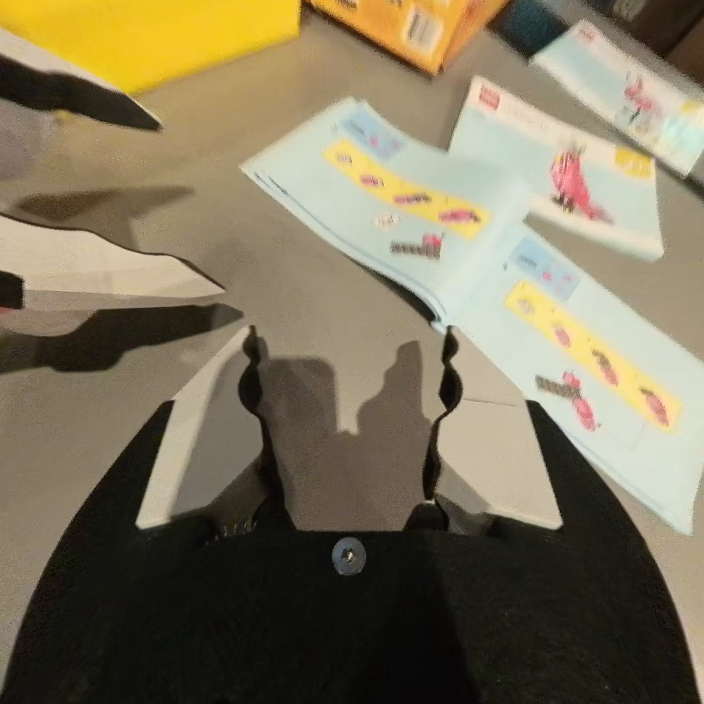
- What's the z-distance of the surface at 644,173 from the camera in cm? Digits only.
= 28.2
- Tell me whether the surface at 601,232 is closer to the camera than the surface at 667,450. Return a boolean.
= false
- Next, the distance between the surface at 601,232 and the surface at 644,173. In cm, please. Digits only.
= 10.2
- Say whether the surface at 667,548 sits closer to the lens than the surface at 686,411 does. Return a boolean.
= true
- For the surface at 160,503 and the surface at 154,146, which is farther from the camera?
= surface at 154,146
